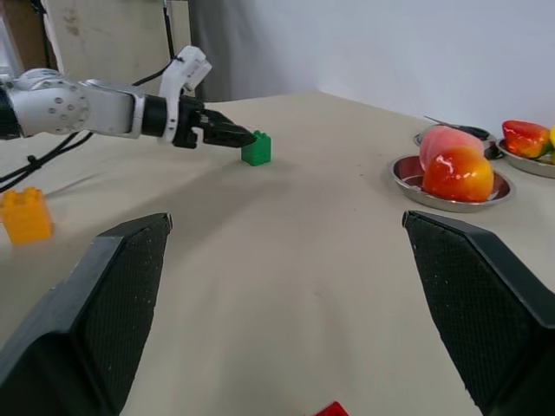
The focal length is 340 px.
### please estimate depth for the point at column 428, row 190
388 millimetres

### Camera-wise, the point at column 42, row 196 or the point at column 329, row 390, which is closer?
the point at column 329, row 390

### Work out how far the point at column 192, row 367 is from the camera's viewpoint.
205 millimetres

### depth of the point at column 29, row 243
311 millimetres

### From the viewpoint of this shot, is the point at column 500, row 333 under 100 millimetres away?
yes

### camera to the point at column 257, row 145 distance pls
470 millimetres

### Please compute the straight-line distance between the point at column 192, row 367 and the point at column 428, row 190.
314 millimetres

